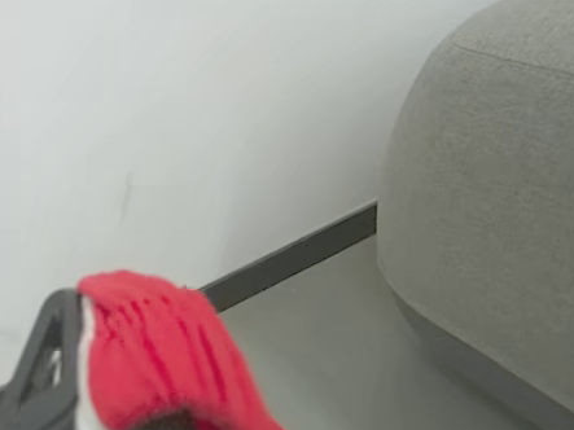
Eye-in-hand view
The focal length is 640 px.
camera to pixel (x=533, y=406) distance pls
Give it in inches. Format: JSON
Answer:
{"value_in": 21.7}
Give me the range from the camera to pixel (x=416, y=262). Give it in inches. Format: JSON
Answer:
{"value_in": 22.7}
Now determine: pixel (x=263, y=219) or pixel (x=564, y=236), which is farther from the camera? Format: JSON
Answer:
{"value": "pixel (x=263, y=219)"}
